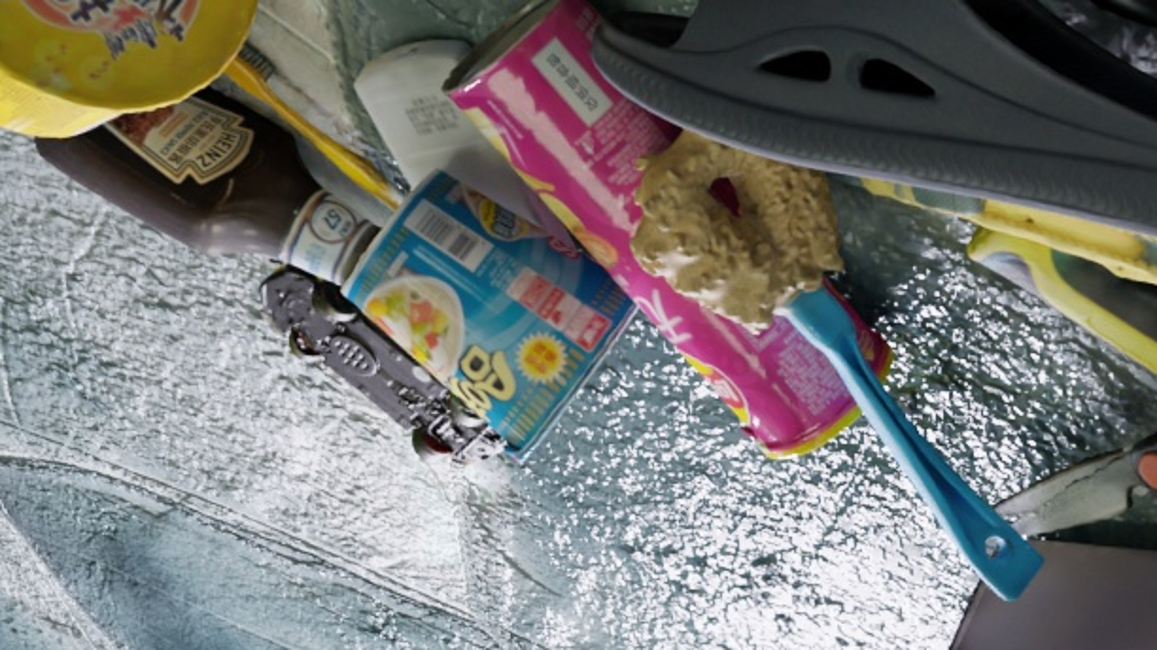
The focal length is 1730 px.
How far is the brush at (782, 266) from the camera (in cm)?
68.8
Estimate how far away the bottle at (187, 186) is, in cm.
83.9
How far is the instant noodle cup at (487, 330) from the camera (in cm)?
76.3
